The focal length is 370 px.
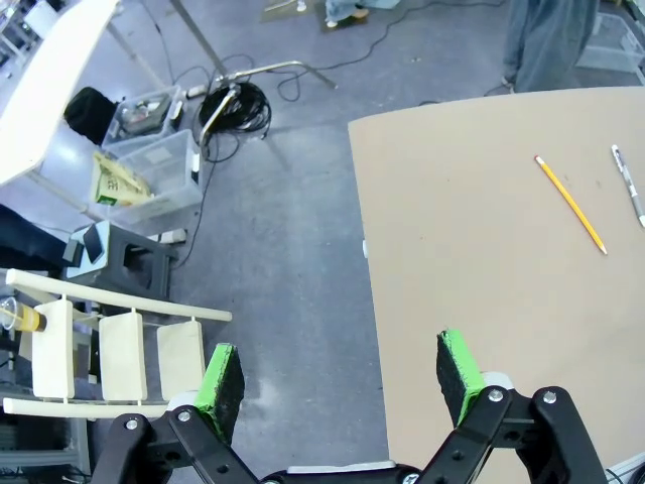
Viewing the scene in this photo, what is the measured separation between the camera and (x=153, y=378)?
148.7 centimetres

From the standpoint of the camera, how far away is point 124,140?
193.2 cm

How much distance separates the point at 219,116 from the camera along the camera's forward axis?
6.023ft

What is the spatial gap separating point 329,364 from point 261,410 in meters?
0.33

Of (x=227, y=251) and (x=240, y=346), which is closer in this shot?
(x=240, y=346)

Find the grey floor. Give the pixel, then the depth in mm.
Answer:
[283, 262], 1506 mm

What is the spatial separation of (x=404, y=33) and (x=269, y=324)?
5.485 feet

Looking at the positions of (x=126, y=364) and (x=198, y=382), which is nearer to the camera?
(x=126, y=364)

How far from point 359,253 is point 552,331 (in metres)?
1.04

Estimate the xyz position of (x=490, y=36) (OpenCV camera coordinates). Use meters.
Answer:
(0.924, -1.151, 1.626)

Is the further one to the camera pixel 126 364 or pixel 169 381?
pixel 169 381

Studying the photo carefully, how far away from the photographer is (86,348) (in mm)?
1606

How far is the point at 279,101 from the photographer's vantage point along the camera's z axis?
1.83m

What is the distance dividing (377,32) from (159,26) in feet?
6.57

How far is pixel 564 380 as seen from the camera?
0.37 metres

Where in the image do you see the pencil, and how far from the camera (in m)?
[571, 205], 0.437 m

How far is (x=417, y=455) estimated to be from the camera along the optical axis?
395 millimetres

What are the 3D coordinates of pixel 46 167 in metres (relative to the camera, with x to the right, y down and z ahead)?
(-2.183, -0.625, 2.273)

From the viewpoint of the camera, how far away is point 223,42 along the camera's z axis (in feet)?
7.11
